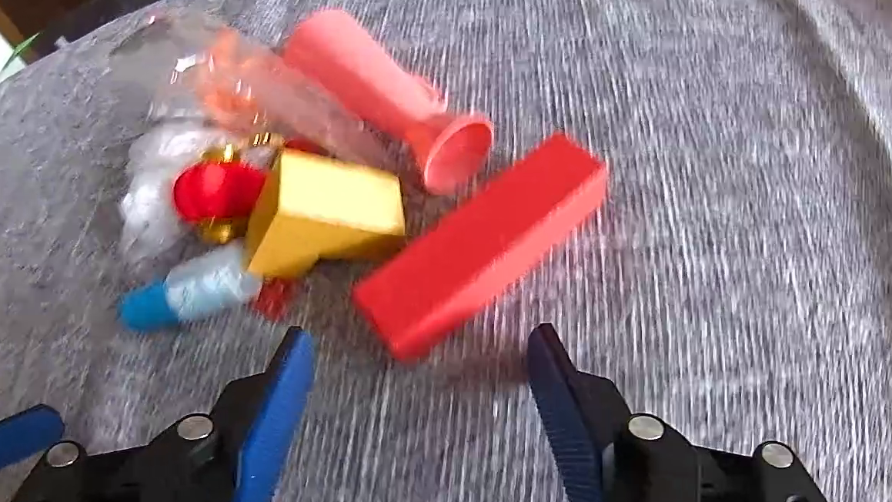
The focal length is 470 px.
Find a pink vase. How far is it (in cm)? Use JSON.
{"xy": [387, 100], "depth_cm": 15.5}
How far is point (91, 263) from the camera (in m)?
0.186
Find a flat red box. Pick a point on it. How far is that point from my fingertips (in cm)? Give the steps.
Where the fingertips would meet: pixel (419, 351), depth ≈ 12.9 cm
Flat red box: pixel (479, 246), depth ≈ 12.3 cm
Forward = object depth - fingertip depth = 12.3 - 12.9 = -0.6 cm
Right of the fingertips ≈ 1.6 cm
Down from the fingertips ≈ -3.0 cm
Total distance = √(forward² + right² + down²) = √((-0.6)² + 1.6² + (-3.0)²) = 3.5 cm
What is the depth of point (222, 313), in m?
0.154
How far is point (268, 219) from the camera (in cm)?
12.8
